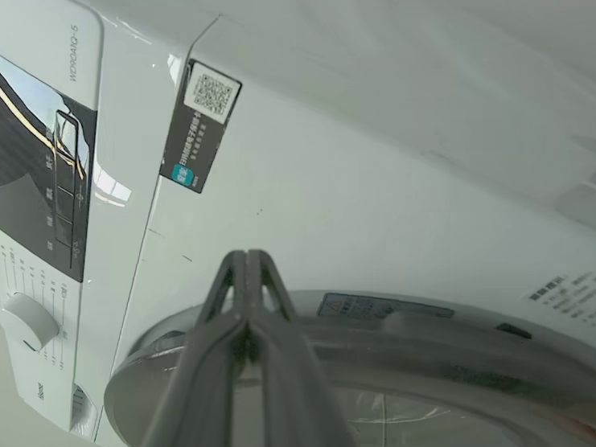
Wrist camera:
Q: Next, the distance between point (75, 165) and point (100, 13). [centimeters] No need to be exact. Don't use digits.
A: nine centimetres
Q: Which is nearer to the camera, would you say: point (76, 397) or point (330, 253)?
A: point (330, 253)
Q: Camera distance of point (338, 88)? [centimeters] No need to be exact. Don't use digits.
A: twenty centimetres
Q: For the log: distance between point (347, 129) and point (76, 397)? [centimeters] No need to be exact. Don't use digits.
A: forty-six centimetres
